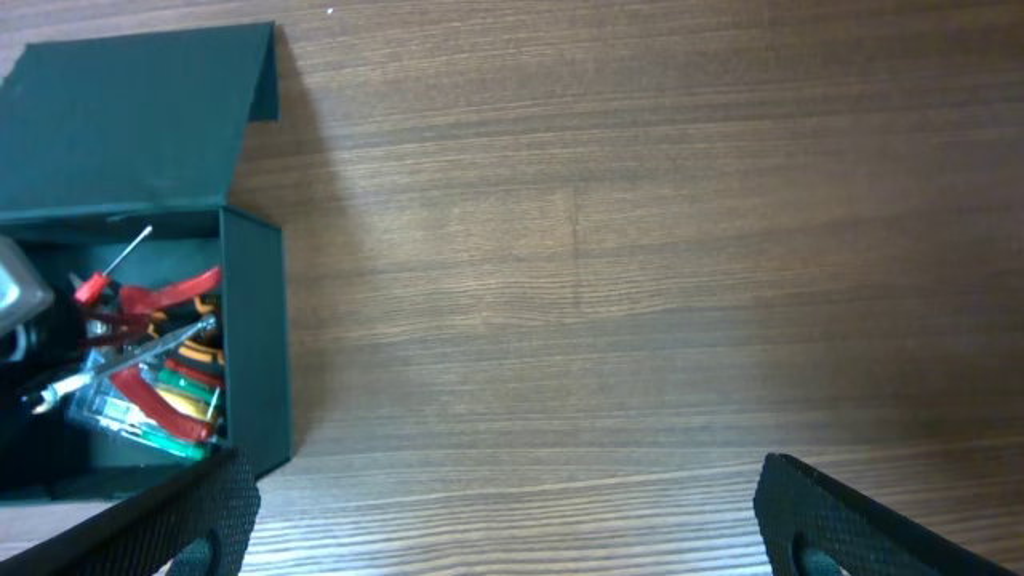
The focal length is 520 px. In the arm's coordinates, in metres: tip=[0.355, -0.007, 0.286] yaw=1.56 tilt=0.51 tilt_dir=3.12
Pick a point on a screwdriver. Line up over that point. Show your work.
Screwdriver: at (87, 293)
Going straight down, the gripper lands at: (507, 364)
Gap right in the image: about -0.296 m
Gap up in the image: about 0.051 m
Image right, in the arm's axes = (cos(yaw), sin(yaw)) = (cos(1.56), sin(1.56)) = (0.011, 1.000)
Image up, in the arm's axes = (-sin(yaw), cos(yaw)) = (-1.000, 0.011)
Move = gap right * image right + gap up * image up = -0.296 * (0.011, 1.000) + 0.051 * (-1.000, 0.011) = (-0.054, -0.295) m
Target = tip + move = (0.355, -0.007) + (-0.054, -0.295) = (0.301, -0.302) m
Distance to move = sqrt((-0.054)^2 + (-0.295)^2) = 0.300 m
Lined up before the move (within 0.02 m)? 0.300 >= 0.02, so no
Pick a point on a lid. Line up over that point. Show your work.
Lid: at (130, 109)
Going straight down, the gripper lands at: (507, 364)
Gap right in the image: about -0.270 m
Gap up in the image: about 0.182 m
Image right, in the arm's axes = (cos(yaw), sin(yaw)) = (cos(1.56), sin(1.56)) = (0.011, 1.000)
Image up, in the arm's axes = (-sin(yaw), cos(yaw)) = (-1.000, 0.011)
Move = gap right * image right + gap up * image up = -0.270 * (0.011, 1.000) + 0.182 * (-1.000, 0.011) = (-0.185, -0.268) m
Target = tip + move = (0.355, -0.007) + (-0.185, -0.268) = (0.170, -0.275) m
Distance to move = sqrt((-0.185)^2 + (-0.268)^2) = 0.326 m
Lined up before the move (within 0.02 m)? 0.326 >= 0.02, so no
